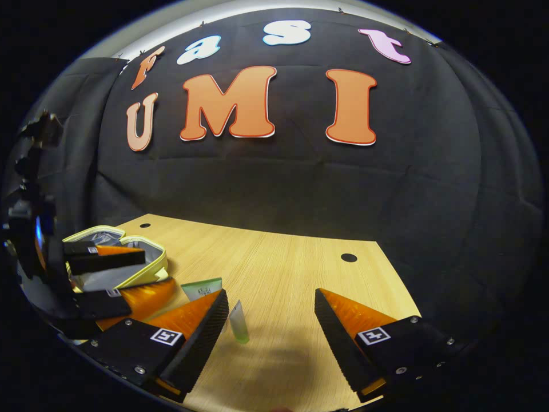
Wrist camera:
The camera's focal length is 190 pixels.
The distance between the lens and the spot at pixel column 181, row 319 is 0.086 metres.
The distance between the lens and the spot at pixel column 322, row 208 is 0.597 metres.
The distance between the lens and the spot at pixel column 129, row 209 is 0.784 metres.
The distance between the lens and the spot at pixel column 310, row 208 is 0.606 metres.
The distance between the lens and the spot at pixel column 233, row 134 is 0.546 metres.
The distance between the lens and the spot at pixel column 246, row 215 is 0.667 metres.
